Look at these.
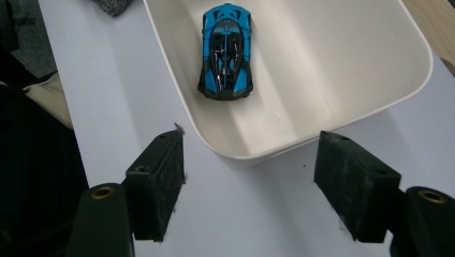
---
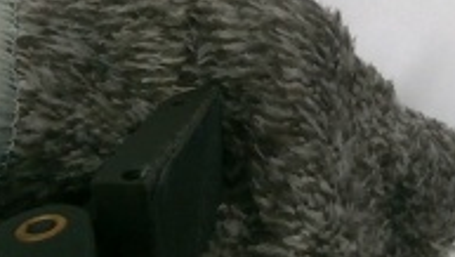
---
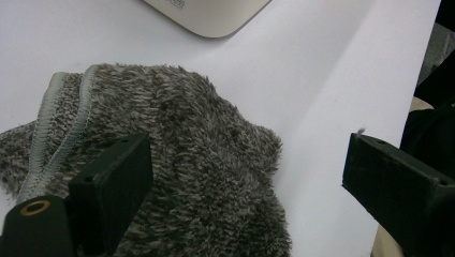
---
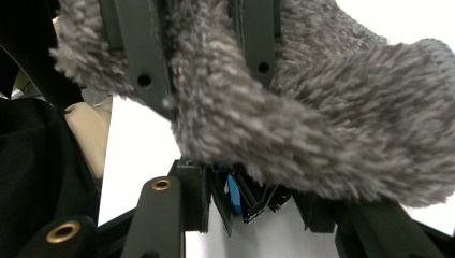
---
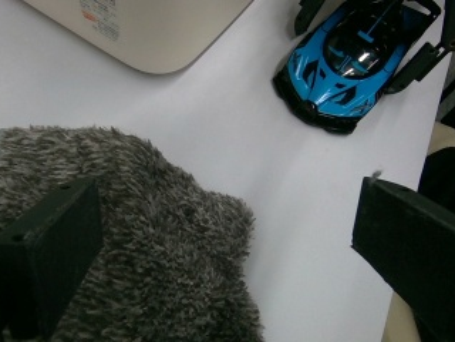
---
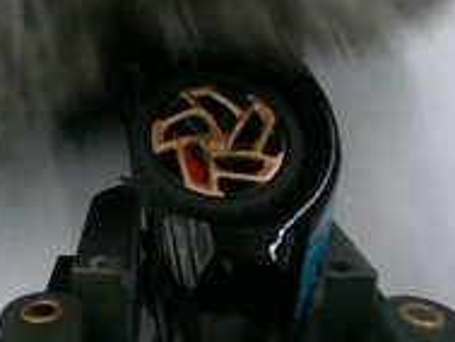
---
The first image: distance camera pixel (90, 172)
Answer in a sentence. Pixel (90, 172) sits about 30.2 centimeters away.
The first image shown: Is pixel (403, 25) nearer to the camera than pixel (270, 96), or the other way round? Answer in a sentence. Pixel (403, 25) is closer.
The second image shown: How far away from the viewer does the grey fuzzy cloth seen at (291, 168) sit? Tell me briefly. Approximately 9.1 centimeters.
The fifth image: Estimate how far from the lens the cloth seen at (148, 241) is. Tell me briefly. Looks like 10.6 centimeters.
